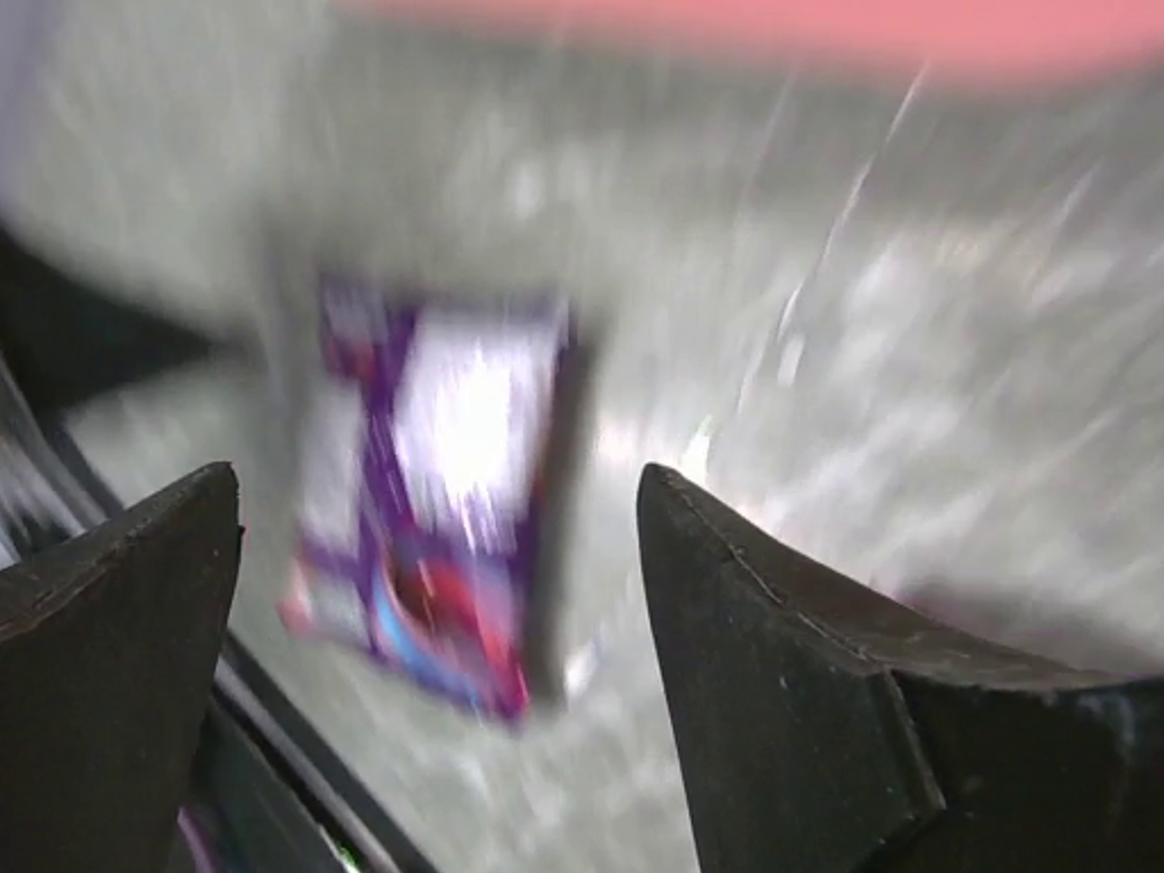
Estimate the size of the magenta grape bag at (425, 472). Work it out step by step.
Actual size ≈ 14.8 cm
Edges: (402, 671), (446, 300)
Apparent size = √((446 - 402)² + (671 - 300)²) = 374 px
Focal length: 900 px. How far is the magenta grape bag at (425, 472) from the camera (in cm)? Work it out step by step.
Depth = focal length · actual size / apparent size = 900 · 14.8 / 374 = 35.6 cm
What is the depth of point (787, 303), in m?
0.291
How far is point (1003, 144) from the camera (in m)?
0.254
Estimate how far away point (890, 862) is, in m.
0.063
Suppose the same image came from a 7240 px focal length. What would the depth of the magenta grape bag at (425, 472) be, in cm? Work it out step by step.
Depth = focal length · actual size / apparent size = 7240 · 14.8 / 374 = 286.5 cm
